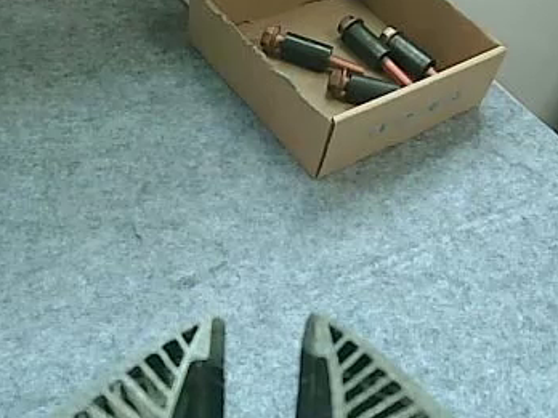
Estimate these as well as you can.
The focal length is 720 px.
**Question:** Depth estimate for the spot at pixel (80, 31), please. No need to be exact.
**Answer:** That's 49 centimetres.

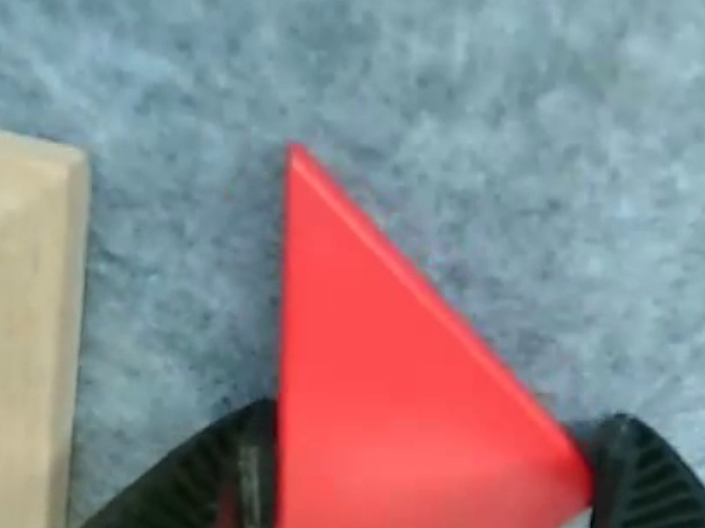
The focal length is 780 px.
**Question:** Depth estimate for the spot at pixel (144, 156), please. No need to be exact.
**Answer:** That's 10 centimetres.

